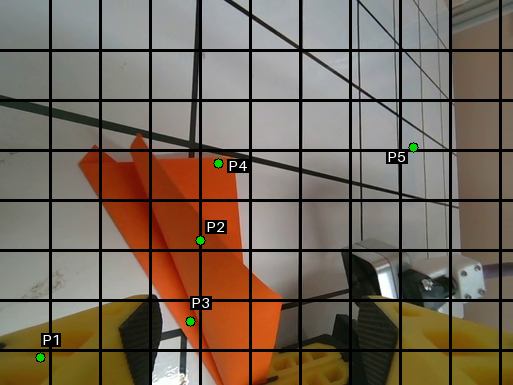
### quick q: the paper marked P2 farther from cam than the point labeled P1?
yes

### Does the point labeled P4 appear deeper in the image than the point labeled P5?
no

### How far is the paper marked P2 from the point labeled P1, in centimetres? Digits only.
8.3

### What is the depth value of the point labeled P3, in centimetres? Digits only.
16.8

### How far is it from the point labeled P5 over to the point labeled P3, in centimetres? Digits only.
39.3

